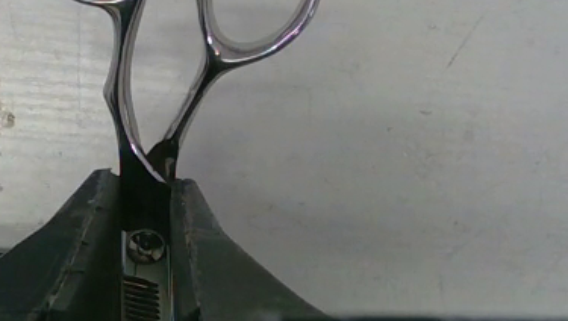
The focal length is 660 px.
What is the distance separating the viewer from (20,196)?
0.180 meters

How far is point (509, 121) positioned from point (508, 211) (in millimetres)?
27

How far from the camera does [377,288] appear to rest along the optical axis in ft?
0.665

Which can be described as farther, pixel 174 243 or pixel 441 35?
pixel 441 35

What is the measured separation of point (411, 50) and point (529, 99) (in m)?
0.039

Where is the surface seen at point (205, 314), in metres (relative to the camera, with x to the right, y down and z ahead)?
(-0.009, 0.017, 0.074)

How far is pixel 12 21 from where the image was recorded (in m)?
0.178

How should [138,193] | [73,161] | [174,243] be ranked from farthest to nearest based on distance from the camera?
[73,161]
[138,193]
[174,243]

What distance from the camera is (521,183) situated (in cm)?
21.1

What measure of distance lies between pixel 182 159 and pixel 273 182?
1.08 inches

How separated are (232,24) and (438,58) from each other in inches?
2.46

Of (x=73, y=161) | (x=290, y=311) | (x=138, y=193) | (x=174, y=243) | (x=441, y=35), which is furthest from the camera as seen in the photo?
(x=441, y=35)

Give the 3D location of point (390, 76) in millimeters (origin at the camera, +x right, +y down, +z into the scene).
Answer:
(31, -25, 202)

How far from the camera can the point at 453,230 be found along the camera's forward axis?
20.7cm

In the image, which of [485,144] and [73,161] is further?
[485,144]

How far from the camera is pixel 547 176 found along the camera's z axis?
213 millimetres

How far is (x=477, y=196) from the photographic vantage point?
0.684ft

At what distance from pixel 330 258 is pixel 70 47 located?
0.098 metres

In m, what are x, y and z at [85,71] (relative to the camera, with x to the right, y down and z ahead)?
(-0.058, -0.026, 0.183)

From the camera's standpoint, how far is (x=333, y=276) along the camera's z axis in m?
0.200

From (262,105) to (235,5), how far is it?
0.101 feet

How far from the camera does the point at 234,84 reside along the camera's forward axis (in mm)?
192
